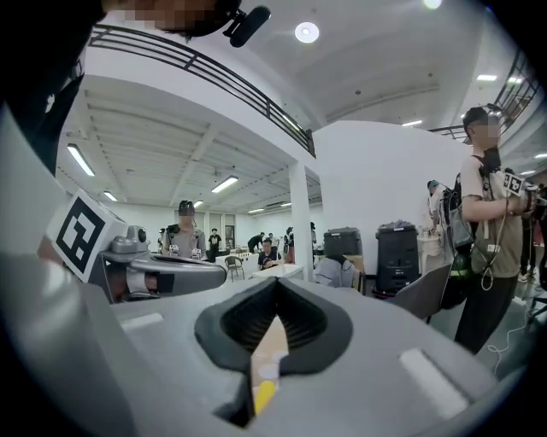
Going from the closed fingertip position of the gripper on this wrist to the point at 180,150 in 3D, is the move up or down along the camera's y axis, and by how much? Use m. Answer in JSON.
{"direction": "up", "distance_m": 1.179}

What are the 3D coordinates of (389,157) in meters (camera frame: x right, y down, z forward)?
(2.145, -1.107, 1.881)

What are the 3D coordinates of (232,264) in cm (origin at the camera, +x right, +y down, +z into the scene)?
(-134.8, 146.8, 359.4)

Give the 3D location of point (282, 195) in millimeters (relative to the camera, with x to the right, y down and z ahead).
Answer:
(205, -783, 4945)

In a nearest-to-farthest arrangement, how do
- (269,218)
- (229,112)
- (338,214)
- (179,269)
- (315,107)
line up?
(179,269) < (229,112) < (338,214) < (315,107) < (269,218)

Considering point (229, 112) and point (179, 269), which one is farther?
point (229, 112)

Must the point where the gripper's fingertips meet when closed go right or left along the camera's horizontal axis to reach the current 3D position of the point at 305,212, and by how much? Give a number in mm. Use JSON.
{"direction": "right", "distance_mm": 488}

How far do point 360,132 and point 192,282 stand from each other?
3.394m

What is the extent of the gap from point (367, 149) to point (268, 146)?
79.22 inches

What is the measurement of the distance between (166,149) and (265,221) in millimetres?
5039

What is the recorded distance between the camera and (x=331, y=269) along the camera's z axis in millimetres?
1328

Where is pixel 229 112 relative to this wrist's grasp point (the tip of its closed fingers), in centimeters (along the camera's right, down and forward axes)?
(-54.8, -125.4, 110.7)

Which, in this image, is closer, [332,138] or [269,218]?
[332,138]

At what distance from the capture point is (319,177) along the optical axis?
2863mm

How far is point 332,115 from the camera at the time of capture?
458.2cm

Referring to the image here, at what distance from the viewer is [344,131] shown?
2.459m

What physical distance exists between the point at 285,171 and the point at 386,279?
279.8 cm

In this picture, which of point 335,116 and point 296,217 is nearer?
point 296,217

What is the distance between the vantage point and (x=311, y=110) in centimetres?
368.6

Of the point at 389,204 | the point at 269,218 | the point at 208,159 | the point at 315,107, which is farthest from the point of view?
the point at 269,218

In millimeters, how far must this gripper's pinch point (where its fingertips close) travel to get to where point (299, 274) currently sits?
2027

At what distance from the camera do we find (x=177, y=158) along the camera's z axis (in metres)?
1.883

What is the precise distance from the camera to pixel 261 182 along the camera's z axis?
346.8cm

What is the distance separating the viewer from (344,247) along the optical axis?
1768 mm

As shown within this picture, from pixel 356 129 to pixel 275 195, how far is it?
339.1cm

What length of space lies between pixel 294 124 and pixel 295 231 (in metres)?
2.575

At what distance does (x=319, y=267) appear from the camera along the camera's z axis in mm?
1305
